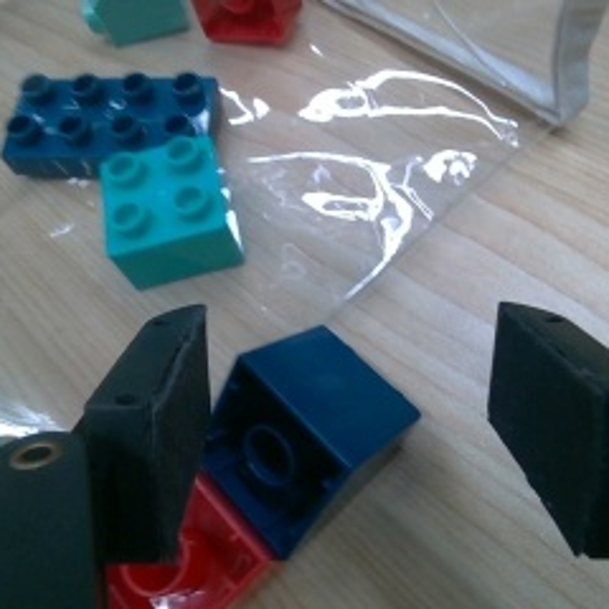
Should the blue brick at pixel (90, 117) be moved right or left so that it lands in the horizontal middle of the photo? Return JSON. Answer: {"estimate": "right"}
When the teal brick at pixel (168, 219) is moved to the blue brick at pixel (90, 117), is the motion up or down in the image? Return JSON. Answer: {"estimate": "up"}
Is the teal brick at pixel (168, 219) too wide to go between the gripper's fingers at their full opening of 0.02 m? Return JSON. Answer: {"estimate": true}
